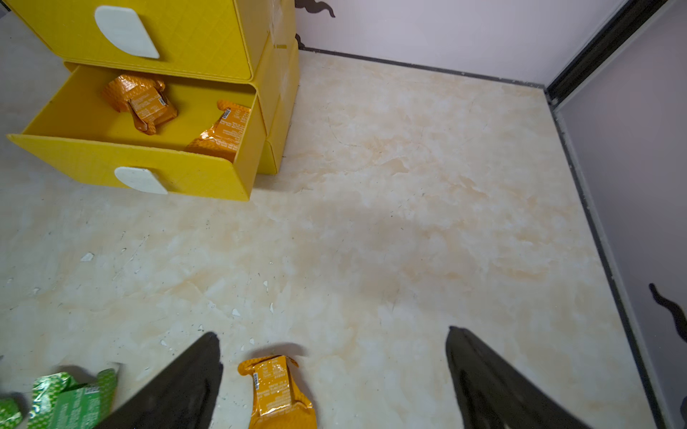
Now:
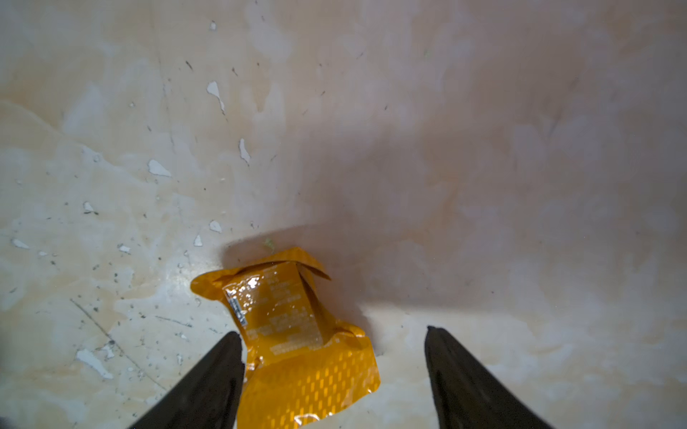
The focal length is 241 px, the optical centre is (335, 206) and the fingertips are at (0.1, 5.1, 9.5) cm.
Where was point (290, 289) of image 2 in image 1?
[281, 369]
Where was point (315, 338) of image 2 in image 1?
[287, 399]
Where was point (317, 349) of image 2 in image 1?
[287, 411]
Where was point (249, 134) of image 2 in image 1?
[275, 301]
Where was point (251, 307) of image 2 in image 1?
[262, 379]
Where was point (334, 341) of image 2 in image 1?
[296, 408]
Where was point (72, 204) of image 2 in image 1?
[194, 325]
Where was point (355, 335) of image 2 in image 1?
[307, 407]
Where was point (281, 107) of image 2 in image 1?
[289, 291]
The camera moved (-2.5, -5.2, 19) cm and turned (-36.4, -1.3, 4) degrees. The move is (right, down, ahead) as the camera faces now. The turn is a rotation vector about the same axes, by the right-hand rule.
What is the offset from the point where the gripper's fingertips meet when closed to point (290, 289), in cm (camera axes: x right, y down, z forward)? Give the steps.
Match in image 1: (281, 369)
Lens distortion: small, but non-square pixels can throw off triangulation
Estimated depth ≈ 10.7 cm
Right of the camera ≈ -2.0 cm
Down from the camera ≈ 3.4 cm
From the fingertips = (right, down, depth) − fingertips = (-2.0, 3.4, 10.7) − (0.1, 5.1, 9.5) = (-2.1, -1.7, 1.2) cm
Between the fingers? no
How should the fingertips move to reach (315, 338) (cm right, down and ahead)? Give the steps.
Match in image 1: (287, 399)
Lens distortion: small, but non-square pixels can throw off triangulation
Estimated depth ≈ 11.1 cm
Right of the camera ≈ -0.9 cm
Down from the camera ≈ 5.7 cm
From the fingertips = (right, down, depth) − fingertips = (-0.9, 5.7, 11.1) − (0.1, 5.1, 9.5) = (-1.0, 0.6, 1.6) cm
Between the fingers? maybe
